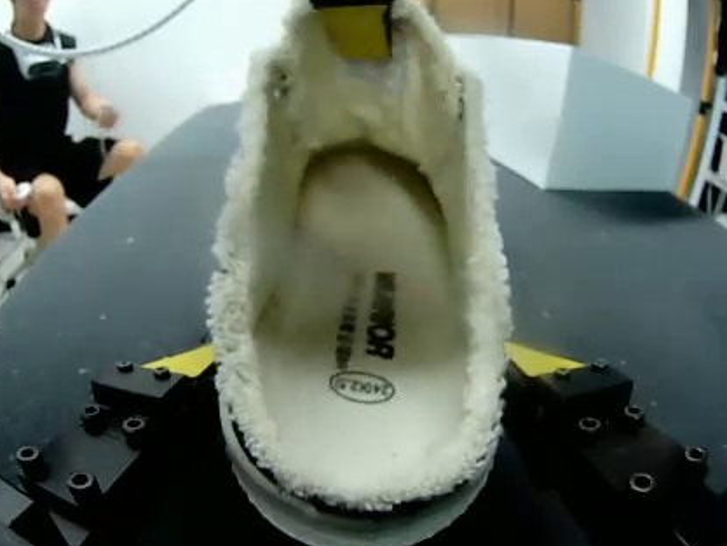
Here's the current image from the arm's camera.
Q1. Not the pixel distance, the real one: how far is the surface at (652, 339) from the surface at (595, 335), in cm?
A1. The distance is about 4.0 centimetres.

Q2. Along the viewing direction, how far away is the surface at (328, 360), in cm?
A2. 10.3 centimetres or so.

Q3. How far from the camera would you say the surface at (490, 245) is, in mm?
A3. It's 94 millimetres away.

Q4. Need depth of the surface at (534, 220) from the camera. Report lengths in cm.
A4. Around 25.8 centimetres.

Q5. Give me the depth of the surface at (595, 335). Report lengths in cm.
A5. Estimated at 15.2 centimetres.

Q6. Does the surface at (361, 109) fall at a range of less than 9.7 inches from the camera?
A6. Yes.

